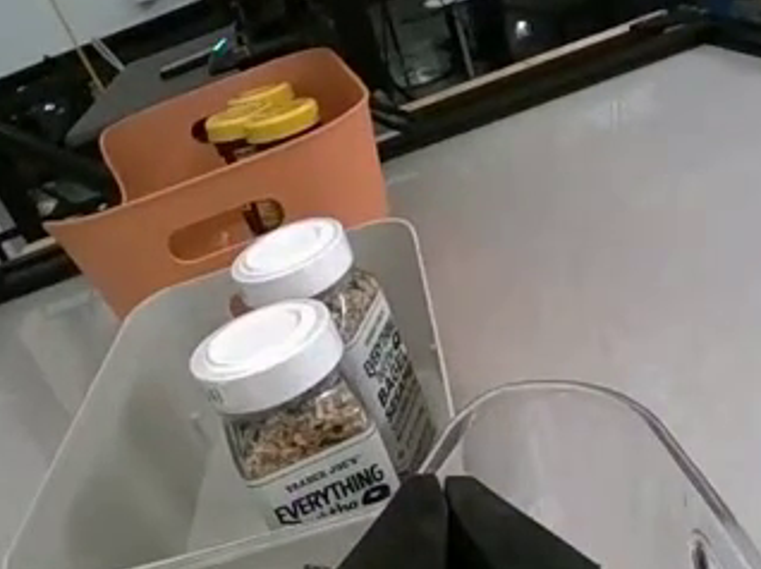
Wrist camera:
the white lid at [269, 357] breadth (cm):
3.8
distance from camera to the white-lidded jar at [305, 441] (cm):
21.9
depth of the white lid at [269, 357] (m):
0.206
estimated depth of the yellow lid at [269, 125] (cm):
49.5
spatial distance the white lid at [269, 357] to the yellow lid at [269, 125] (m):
0.330
